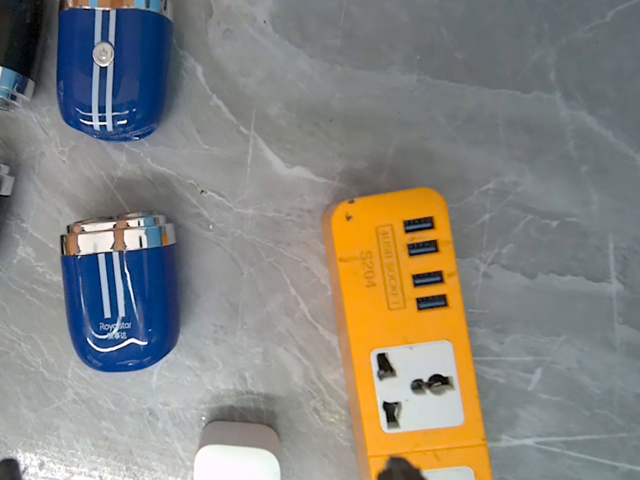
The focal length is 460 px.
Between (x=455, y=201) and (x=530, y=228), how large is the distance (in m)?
0.036

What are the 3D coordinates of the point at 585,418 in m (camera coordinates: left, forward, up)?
(-0.117, 0.257, -0.077)

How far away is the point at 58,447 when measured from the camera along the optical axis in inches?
8.84

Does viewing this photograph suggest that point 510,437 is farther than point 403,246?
Yes

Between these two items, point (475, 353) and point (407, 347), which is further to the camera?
point (475, 353)

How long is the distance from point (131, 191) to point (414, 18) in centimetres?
16.5

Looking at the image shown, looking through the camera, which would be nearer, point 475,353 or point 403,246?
point 403,246

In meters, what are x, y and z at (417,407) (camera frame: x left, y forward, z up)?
(-0.038, 0.215, -0.066)

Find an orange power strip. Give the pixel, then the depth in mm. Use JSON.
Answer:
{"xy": [410, 333], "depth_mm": 215}

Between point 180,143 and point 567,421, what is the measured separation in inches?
8.82

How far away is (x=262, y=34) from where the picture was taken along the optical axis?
0.771 feet

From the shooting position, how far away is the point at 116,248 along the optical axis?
7.67 inches

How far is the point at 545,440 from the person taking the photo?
0.837ft

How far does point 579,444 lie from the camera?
10.12 inches

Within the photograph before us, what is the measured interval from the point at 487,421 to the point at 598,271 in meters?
0.084

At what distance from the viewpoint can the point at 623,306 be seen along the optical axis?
0.259 m

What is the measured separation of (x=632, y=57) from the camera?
10.16 inches

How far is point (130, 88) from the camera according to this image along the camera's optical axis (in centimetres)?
19.7
